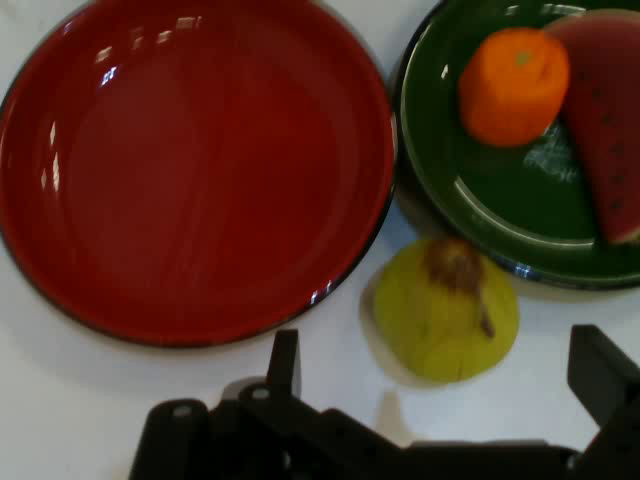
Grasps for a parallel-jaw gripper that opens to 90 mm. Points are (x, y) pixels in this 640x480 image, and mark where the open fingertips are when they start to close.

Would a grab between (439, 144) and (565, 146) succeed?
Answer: No

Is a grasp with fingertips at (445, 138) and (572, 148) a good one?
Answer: No

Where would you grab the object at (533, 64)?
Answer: [[445, 93], [568, 96]]

